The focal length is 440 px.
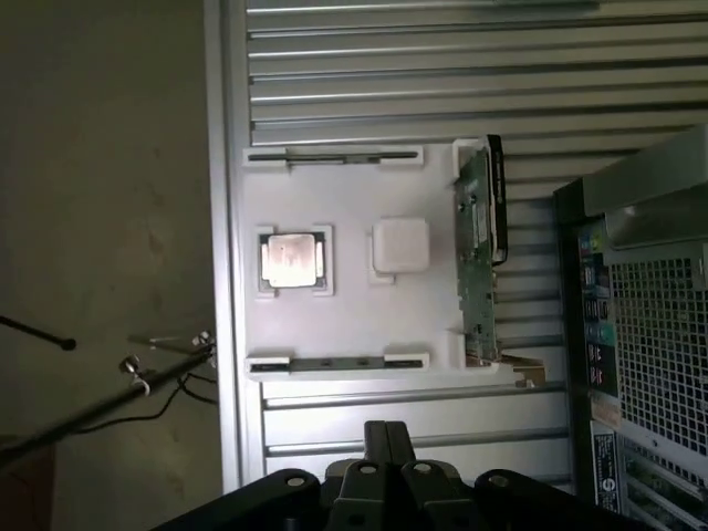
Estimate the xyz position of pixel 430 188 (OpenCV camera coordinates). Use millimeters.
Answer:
(65, -69, 365)

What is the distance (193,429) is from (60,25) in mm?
1250

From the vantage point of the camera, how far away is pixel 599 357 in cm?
33.7

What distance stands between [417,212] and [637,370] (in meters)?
0.195

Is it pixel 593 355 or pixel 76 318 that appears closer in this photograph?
pixel 593 355

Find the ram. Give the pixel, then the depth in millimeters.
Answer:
(332,363), 347 millimeters

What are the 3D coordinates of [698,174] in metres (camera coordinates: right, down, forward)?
(0.174, -0.049, 0.217)

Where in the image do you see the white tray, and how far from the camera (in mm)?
[344, 315], 360 mm

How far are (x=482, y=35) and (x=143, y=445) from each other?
1295 mm

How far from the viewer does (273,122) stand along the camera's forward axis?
0.379 m

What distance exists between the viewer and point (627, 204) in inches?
10.68

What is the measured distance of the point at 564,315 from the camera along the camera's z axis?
359 mm

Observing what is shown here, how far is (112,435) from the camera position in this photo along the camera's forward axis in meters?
1.218

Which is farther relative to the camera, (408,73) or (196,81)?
(196,81)

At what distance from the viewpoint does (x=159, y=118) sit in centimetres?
125.6

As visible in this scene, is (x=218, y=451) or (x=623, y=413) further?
(x=218, y=451)

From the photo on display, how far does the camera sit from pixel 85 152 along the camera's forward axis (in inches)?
49.59

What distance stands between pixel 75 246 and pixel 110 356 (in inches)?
13.19

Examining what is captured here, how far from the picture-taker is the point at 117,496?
1.209m
